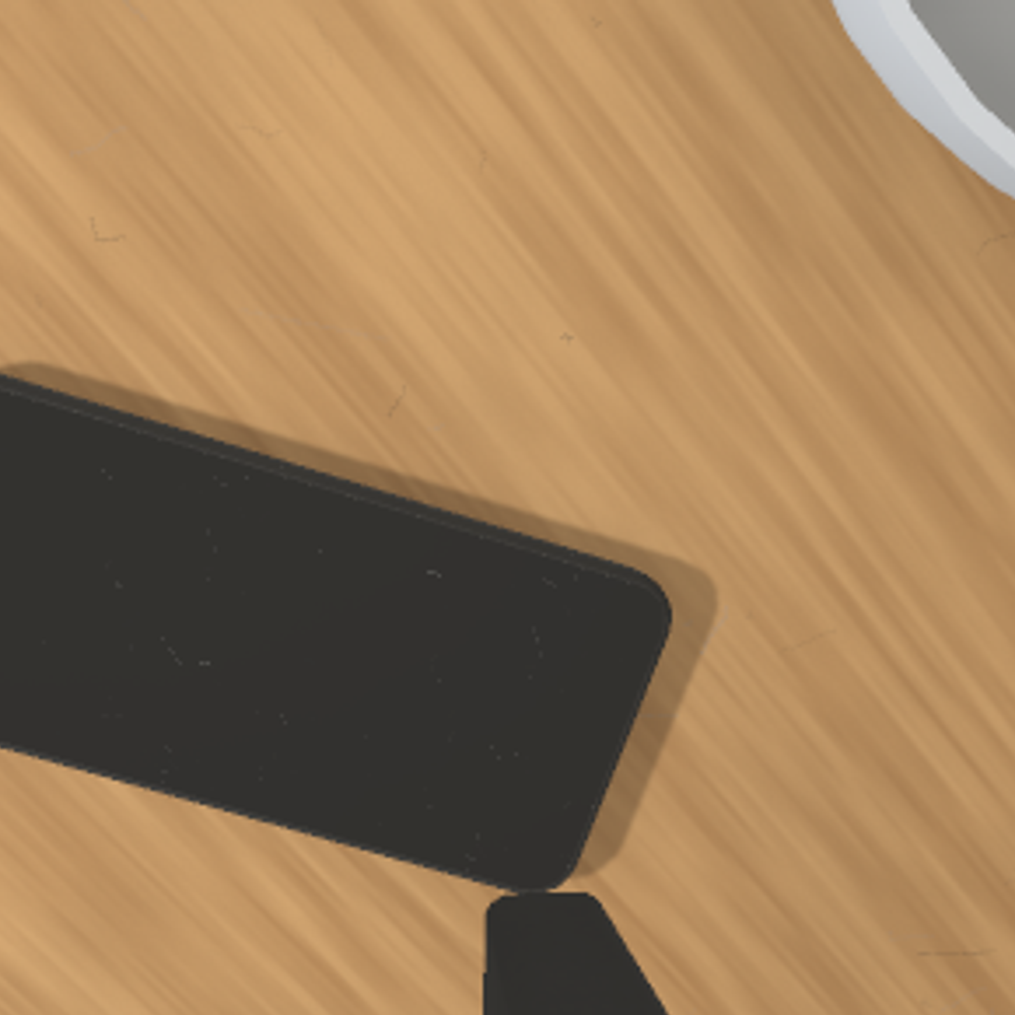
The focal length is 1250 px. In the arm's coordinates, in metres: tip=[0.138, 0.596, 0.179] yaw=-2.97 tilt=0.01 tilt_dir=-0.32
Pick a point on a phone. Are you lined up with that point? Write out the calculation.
Phone: pixel (260, 635)
Going straight down, the gripper lands at: (287, 579)
Error right in the image ≈ -0.006 m
Error up in the image ≈ -0.011 m
Image right, in the arm's axes = (cos(yaw), sin(yaw)) = (cos(-2.97), sin(-2.97)) = (-0.985, -0.171)
Image up, in the arm's axes = (-sin(yaw), cos(yaw)) = (0.171, -0.985)
Move = error right * image right + error up * image up = -0.006 * (-0.985, -0.171) + (-0.011) * (0.171, -0.985) = (0.004, 0.012) m
Target = tip + move = (0.138, 0.596) + (0.004, 0.012) = (0.142, 0.608) m
Distance to move = sqrt(0.004^2 + 0.012^2) = 0.013 m
Lined up (within 0.02 m)? 0.013 < 0.02, so yes
